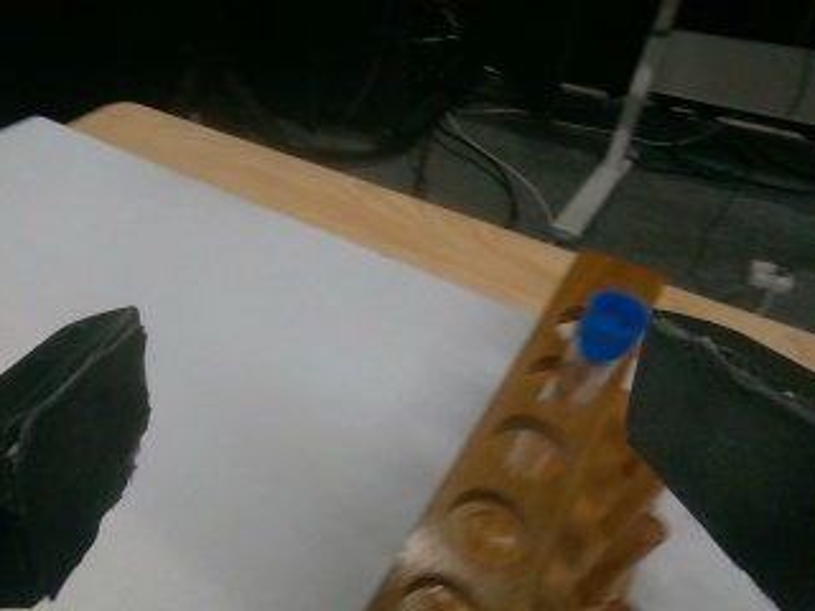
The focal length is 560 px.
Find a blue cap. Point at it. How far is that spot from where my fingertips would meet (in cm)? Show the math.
Where the fingertips would meet: at (373, 337), depth ~ 11.2 cm
Blue cap: at (615, 322), depth ~ 15.3 cm
Forward = object depth - fingertip depth = 15.3 - 11.2 = 4.1 cm
Right of the fingertips ~ 7.0 cm
Down from the fingertips ~ -0.2 cm
Straight-line distance = sqrt(forward**2 + right**2 + down**2) = sqrt(4.1**2 + 7.0**2 + (-0.2)**2) = 8.1 cm
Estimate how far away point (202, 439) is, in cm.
27.5
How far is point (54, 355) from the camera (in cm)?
7.2
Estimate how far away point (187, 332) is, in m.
0.327
